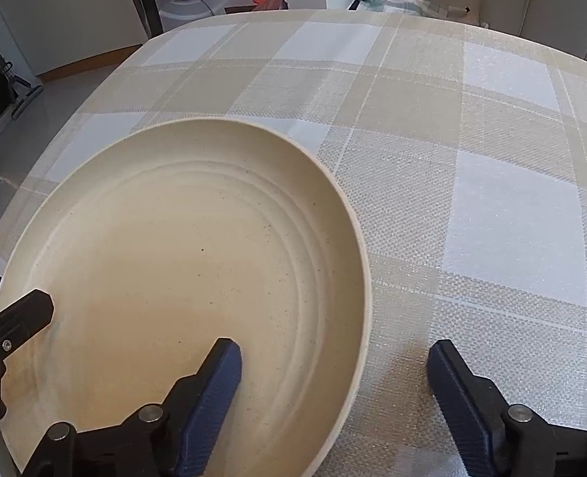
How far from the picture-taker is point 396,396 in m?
0.112

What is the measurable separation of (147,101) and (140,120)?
1.04 inches

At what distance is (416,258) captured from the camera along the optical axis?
13.9 centimetres

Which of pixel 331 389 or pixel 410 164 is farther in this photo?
pixel 410 164

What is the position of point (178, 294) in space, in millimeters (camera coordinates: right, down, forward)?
(-53, 25, 148)

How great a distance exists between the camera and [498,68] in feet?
0.674

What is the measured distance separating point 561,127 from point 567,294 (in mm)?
126

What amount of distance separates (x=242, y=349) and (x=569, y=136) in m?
0.232

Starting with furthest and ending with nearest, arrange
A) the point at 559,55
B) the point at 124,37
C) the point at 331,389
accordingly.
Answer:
the point at 124,37 → the point at 559,55 → the point at 331,389

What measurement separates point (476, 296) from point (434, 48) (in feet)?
0.687

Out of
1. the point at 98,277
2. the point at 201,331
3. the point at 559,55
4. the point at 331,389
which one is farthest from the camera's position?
the point at 559,55

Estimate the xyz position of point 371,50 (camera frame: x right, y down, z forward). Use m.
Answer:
(0.056, -0.147, 0.232)

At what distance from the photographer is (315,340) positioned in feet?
0.407

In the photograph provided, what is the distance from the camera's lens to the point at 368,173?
0.167 metres

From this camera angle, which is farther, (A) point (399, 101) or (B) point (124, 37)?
(B) point (124, 37)

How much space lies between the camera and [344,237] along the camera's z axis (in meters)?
0.122

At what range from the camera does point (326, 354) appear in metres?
0.113

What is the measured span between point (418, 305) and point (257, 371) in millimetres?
69

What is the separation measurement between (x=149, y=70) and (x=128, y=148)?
0.160 meters

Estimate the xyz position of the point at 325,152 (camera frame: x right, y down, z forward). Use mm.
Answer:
(16, -46, 179)

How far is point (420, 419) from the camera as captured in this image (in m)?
0.105

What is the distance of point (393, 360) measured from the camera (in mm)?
119

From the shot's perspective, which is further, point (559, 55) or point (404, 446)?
point (559, 55)
